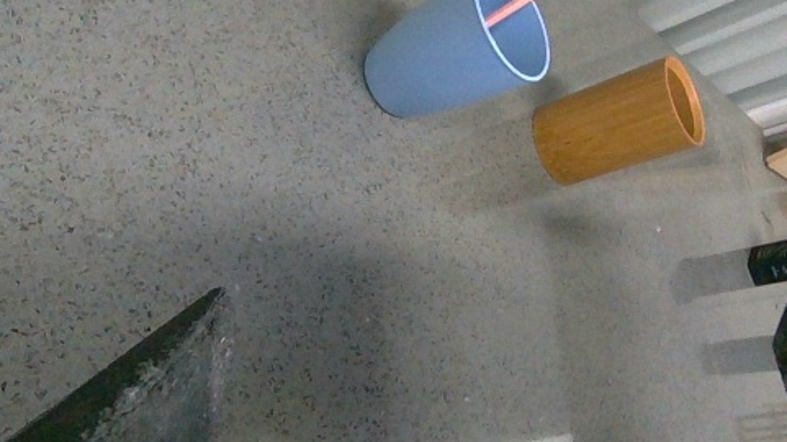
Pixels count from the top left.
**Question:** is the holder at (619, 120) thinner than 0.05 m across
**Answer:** No

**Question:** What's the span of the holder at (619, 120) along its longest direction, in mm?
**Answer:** Estimated 149 mm.

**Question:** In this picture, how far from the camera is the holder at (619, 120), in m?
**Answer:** The camera is 0.541 m from the holder at (619, 120).

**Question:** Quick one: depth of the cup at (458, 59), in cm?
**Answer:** 37.2 cm from the camera.

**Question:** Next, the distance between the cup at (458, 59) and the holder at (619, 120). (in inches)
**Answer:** About 8.7 in.

